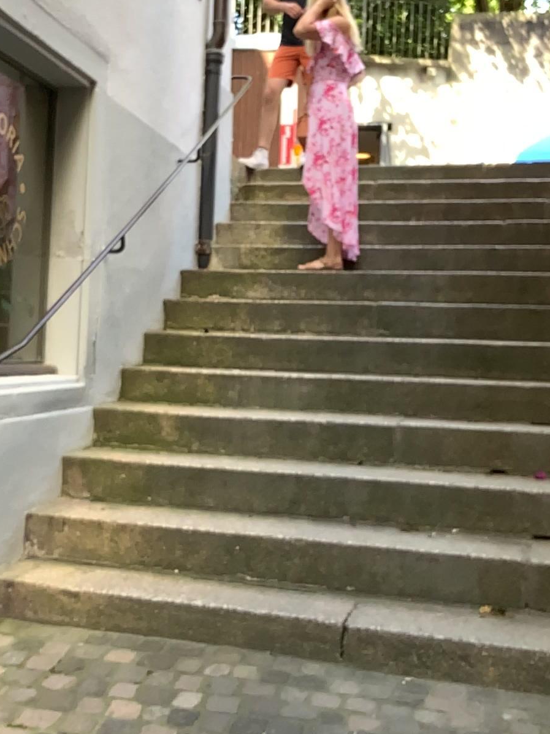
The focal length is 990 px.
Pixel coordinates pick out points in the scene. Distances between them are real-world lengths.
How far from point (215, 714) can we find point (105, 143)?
2.65m

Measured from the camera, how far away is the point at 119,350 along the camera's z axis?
4687mm

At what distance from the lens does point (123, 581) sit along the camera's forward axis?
3372 mm

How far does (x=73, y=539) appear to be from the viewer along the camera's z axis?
11.9ft

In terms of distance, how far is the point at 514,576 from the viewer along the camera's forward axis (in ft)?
11.0

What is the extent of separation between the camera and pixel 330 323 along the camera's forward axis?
4903 mm

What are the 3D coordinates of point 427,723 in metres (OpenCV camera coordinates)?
(0.40, 0.94, 2.69)

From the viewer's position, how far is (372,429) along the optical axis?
405cm

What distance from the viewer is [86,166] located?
14.2ft

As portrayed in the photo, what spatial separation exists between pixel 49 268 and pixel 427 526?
1935 mm

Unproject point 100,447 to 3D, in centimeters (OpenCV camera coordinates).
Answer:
(-72, 33, 409)

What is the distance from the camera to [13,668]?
295 cm

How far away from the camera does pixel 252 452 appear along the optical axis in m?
4.00

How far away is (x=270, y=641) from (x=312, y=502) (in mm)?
709

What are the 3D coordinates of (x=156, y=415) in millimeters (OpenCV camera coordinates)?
(-515, 209, 4294)
